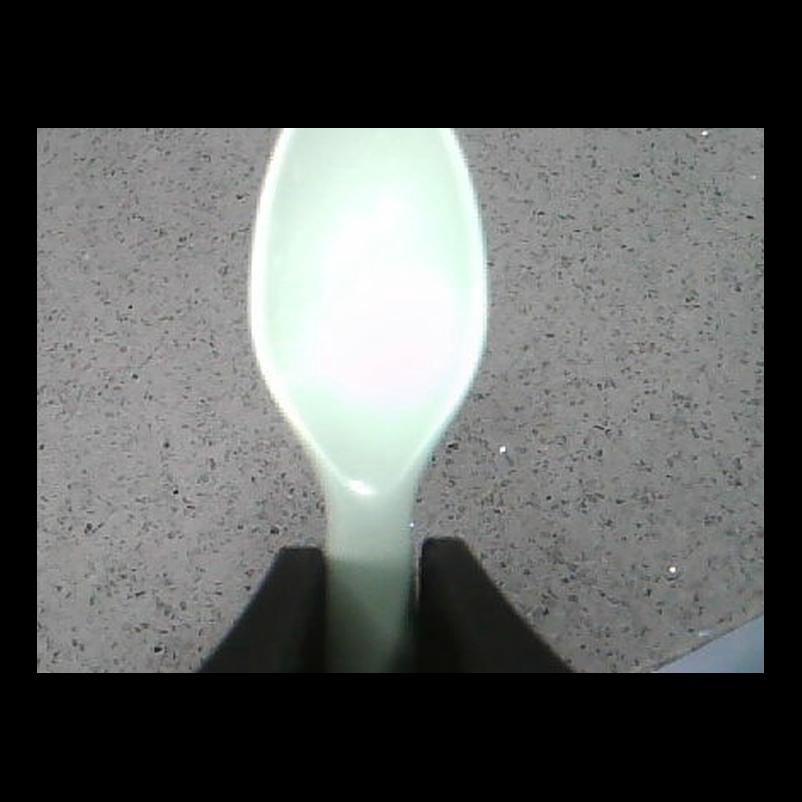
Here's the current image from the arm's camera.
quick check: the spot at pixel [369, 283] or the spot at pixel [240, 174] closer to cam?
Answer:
The spot at pixel [369, 283].
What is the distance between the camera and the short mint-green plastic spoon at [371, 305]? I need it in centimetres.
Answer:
12.0 cm.
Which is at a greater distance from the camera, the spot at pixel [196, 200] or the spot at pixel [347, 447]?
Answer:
The spot at pixel [196, 200].
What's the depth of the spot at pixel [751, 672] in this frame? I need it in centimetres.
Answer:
28.9 cm.
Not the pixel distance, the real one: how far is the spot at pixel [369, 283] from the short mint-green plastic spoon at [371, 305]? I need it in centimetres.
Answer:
0.3 cm.
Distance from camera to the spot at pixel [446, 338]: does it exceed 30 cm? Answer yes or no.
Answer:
No.
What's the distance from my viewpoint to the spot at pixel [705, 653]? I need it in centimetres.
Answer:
29.0 cm.
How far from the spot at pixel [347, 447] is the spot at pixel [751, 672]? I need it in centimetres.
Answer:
22.7 cm.
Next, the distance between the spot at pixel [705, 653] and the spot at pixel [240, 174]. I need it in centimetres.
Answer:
26.8 cm.
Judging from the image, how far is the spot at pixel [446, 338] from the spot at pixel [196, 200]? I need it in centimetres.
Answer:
28.1 cm.
